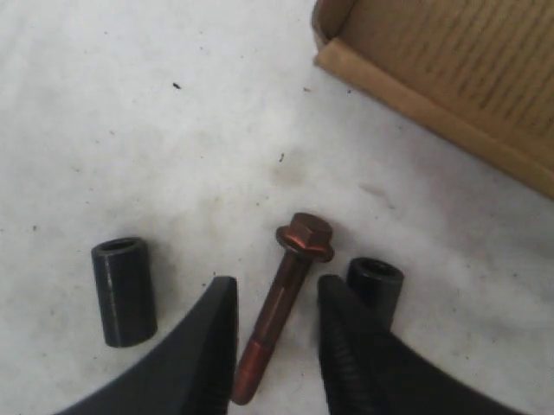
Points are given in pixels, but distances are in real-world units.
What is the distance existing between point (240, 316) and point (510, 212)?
0.099 m

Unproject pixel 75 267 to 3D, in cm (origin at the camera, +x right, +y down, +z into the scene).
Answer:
(-7.4, 2.9, 15.6)

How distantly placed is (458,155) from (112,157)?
0.117 metres

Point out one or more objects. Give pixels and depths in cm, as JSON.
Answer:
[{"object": "cardboard box", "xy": [450, 82], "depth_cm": 13.4}, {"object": "rusty bolt", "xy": [285, 303], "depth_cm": 14.2}]

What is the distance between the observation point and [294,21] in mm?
136

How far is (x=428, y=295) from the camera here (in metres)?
0.148

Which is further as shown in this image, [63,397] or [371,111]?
[63,397]

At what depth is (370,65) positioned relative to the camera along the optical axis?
0.322ft

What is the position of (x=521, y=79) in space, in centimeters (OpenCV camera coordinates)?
(7.5, -3.4, 13.2)

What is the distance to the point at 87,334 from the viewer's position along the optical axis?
160 mm

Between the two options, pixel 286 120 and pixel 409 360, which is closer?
pixel 409 360

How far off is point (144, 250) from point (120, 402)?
0.284 ft

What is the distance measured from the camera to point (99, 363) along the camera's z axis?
0.162m

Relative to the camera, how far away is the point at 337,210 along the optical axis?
5.73 inches

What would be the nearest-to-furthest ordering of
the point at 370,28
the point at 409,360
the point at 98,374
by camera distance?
the point at 409,360, the point at 370,28, the point at 98,374

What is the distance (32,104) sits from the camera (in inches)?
5.80

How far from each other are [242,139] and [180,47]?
0.036m

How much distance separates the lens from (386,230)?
0.146 m
